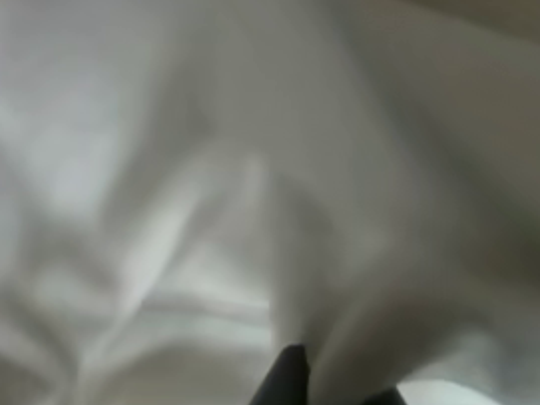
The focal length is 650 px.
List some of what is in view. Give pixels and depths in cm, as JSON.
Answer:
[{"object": "white fabric", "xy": [533, 148], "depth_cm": 10.9}]

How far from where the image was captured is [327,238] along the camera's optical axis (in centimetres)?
13.2

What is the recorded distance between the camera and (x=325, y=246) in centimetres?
13.3

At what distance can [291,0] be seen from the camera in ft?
0.370

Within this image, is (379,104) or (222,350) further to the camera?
(222,350)

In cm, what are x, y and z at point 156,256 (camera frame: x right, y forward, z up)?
(-2.5, 15.0, -1.2)

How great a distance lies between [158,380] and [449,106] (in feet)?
0.339

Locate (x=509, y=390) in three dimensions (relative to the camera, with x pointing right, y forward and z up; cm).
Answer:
(5.1, 13.6, -4.0)

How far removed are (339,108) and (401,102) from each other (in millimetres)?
12

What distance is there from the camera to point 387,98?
0.114m

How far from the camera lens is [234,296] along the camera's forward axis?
148mm

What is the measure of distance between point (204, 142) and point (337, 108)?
0.098 feet

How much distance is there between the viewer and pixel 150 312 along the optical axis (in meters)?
0.159

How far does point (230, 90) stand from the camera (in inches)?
4.98

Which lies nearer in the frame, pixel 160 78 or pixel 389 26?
pixel 389 26

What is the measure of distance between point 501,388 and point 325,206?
2.15 inches

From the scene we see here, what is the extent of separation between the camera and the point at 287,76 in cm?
12.0

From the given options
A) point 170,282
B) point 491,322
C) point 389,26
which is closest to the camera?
point 389,26
